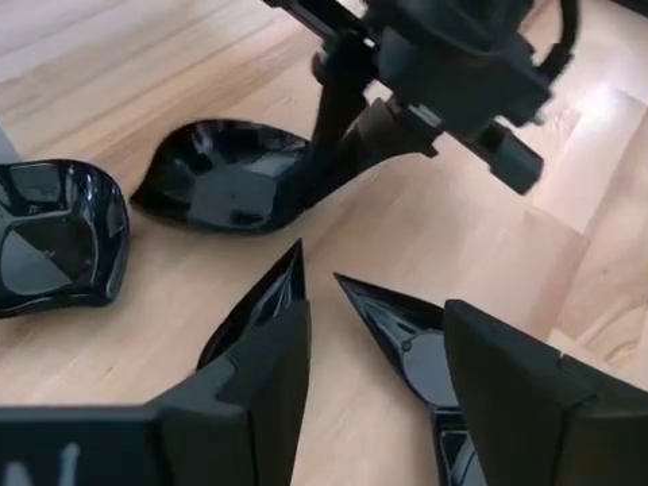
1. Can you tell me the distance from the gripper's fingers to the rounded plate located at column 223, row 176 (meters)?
Close to 0.180 m.
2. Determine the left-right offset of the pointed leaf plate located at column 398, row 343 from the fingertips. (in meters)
Probably 0.018 m right.
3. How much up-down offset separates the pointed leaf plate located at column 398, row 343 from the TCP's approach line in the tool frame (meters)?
The pointed leaf plate located at column 398, row 343 is 0.064 m down.
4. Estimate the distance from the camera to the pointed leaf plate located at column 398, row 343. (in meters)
About 0.219 m.
